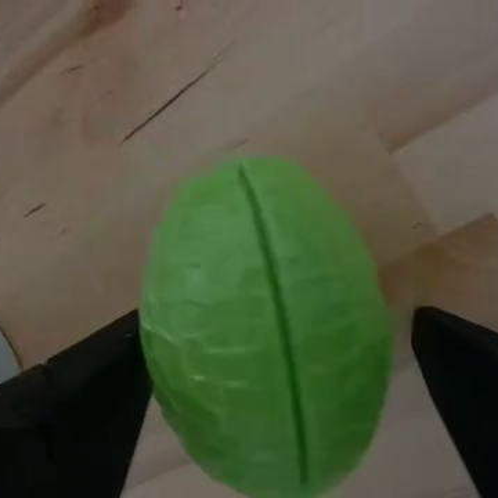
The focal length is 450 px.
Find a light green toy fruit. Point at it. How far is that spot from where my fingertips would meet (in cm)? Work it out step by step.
Where the fingertips would meet: at (289, 331), depth ≈ 11.0 cm
Light green toy fruit: at (264, 334), depth ≈ 7.5 cm
Forward = object depth - fingertip depth = 7.5 - 11.0 = -3.5 cm
Right of the fingertips ≈ -0.7 cm
Down from the fingertips ≈ -0.5 cm
Total distance = √(forward² + right² + down²) = √((-3.5)² + (-0.7)² + (-0.5)²) = 3.6 cm
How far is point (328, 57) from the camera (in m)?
0.101
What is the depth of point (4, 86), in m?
0.119
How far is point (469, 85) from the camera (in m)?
0.096
